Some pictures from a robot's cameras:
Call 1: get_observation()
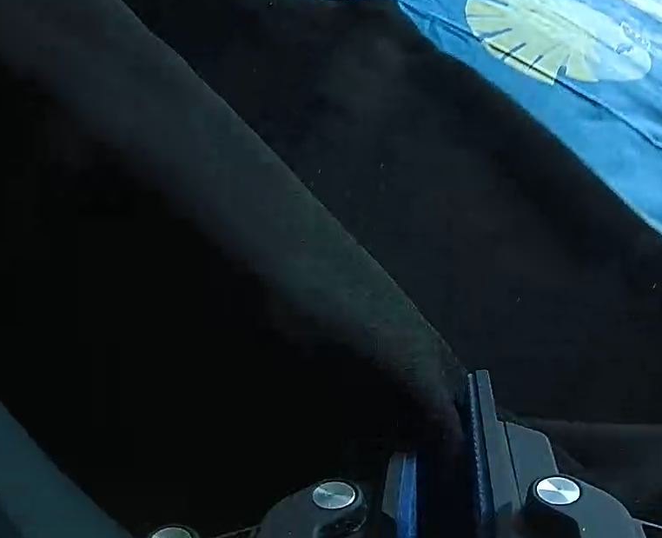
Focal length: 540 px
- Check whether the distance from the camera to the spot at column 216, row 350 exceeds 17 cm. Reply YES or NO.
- NO.
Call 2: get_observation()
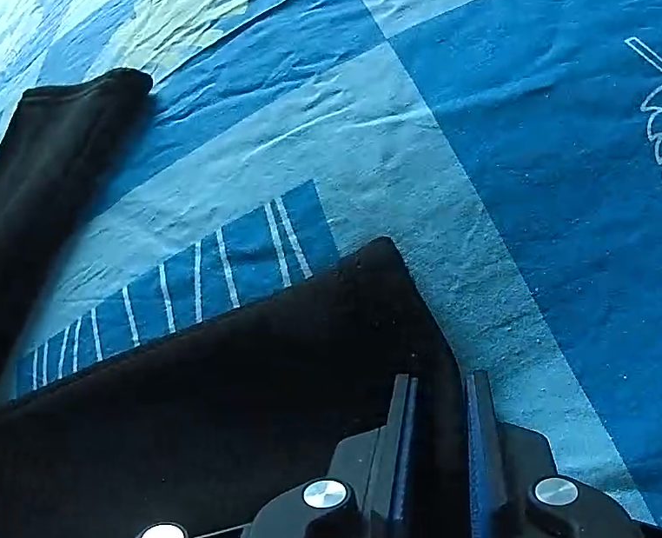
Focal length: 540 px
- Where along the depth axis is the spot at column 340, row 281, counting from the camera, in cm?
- Around 13.0 cm.
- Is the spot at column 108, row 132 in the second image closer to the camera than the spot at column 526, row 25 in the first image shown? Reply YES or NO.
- YES.
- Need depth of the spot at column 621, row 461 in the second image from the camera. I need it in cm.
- Around 9.1 cm.
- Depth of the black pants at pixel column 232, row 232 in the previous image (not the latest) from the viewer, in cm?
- Around 10.6 cm.
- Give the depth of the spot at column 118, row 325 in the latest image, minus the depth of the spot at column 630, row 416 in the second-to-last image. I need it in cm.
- 3.0 cm.
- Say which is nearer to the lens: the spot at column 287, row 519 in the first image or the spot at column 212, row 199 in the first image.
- The spot at column 287, row 519 in the first image.
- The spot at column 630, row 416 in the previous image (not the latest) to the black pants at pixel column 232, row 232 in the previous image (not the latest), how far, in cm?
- Around 12.5 cm.
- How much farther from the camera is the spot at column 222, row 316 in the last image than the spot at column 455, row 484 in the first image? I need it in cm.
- 4.5 cm.
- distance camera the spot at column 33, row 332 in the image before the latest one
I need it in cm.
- Around 13.6 cm.
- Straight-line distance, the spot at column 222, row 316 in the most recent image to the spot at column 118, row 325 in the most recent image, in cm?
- Around 5.0 cm.
